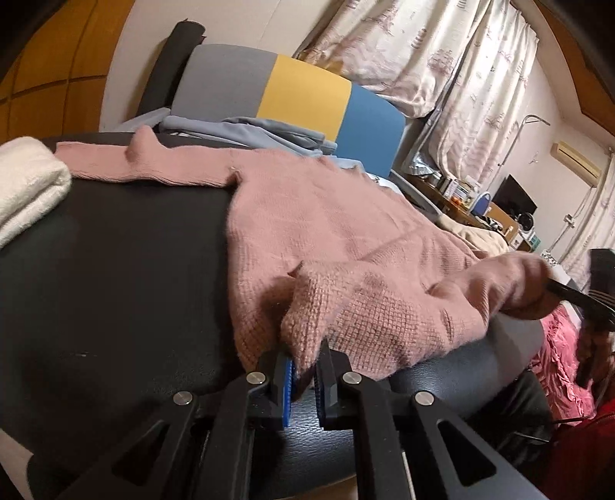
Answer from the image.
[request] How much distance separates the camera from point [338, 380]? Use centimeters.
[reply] 7.9
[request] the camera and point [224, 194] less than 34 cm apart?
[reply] Yes.
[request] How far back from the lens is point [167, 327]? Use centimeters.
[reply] 12.4
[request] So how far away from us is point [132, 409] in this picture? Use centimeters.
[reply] 8.0
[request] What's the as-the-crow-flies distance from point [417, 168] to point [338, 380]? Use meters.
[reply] 1.609
